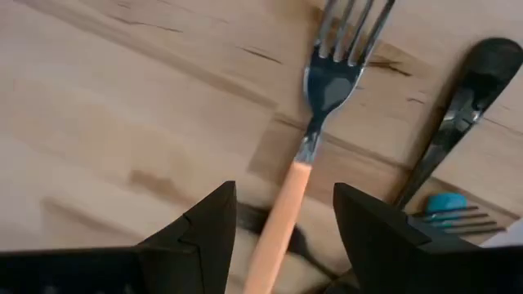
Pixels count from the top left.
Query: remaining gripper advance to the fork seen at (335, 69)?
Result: 2.5 cm
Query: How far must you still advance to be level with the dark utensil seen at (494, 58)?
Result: 1.5 cm
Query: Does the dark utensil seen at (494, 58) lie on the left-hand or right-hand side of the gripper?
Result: right
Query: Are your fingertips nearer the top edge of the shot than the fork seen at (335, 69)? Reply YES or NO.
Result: NO
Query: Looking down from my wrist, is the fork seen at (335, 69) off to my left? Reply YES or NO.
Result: NO
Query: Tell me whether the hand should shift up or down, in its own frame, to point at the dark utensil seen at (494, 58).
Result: up
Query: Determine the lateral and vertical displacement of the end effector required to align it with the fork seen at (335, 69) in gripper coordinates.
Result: right 2.0 cm / up 4.7 cm
